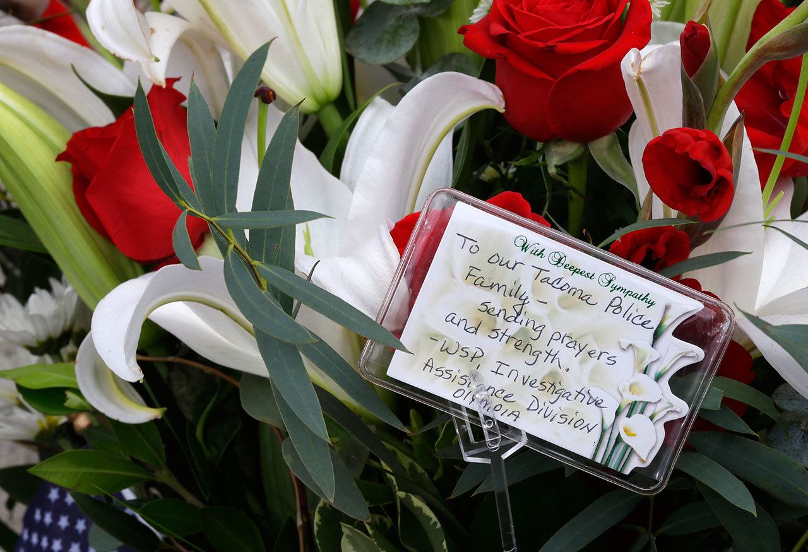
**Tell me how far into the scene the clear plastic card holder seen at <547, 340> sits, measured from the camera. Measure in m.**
0.340

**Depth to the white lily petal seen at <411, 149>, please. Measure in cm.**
38.2

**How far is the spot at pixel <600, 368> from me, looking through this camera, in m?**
0.340

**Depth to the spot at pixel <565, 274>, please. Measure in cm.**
33.5

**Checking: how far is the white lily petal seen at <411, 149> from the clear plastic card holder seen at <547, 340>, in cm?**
8.7

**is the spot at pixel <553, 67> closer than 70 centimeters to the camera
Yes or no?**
yes

